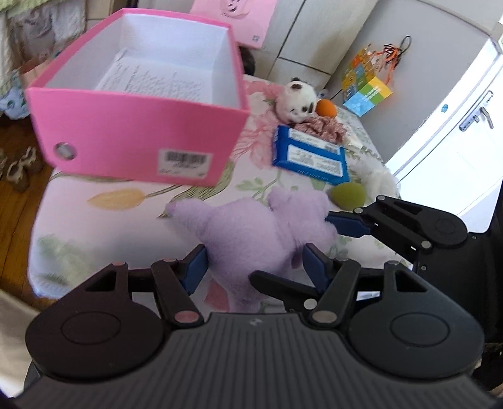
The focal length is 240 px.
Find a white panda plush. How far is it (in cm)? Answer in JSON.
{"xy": [297, 100], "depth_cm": 35.6}
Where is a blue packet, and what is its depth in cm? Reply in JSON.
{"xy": [299, 152], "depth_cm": 33.4}
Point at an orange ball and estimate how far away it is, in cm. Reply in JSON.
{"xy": [325, 108], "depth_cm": 44.6}
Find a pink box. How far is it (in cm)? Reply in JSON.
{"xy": [145, 98], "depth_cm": 15.1}
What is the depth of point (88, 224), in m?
0.185
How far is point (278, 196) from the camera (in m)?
0.171
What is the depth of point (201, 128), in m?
0.186
